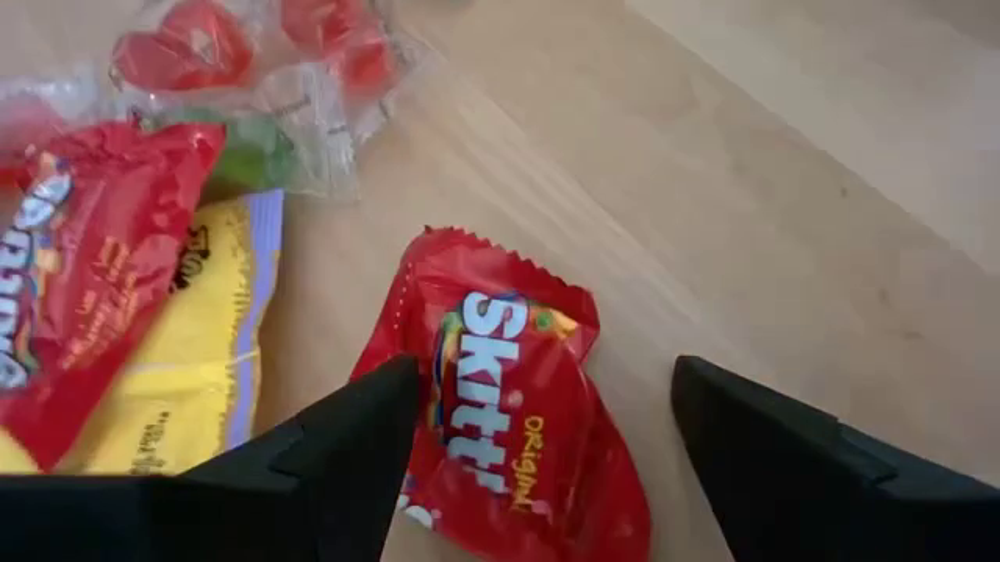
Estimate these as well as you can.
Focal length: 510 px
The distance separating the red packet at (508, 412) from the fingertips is 0.02 m.
